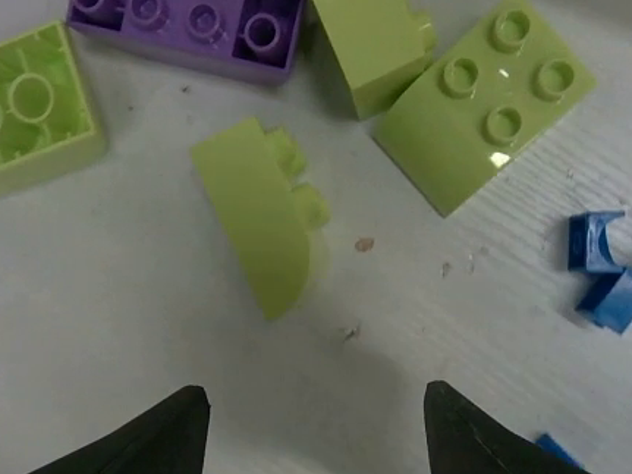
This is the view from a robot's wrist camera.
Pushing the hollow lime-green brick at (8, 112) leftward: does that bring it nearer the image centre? no
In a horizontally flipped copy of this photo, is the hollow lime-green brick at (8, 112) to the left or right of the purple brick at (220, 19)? right
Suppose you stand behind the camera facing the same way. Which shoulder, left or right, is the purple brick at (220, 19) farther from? right
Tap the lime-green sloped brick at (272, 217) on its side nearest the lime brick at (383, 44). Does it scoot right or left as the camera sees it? left
